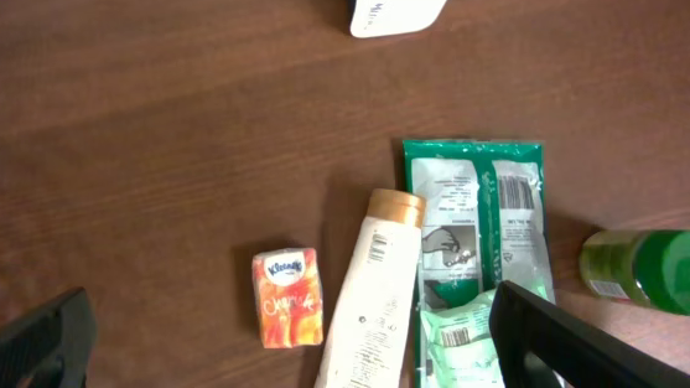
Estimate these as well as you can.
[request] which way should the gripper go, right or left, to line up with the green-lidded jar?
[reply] right
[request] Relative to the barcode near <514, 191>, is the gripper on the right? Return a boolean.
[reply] false
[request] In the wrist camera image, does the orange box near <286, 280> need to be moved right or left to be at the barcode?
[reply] right
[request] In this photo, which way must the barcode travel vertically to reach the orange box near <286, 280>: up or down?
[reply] down
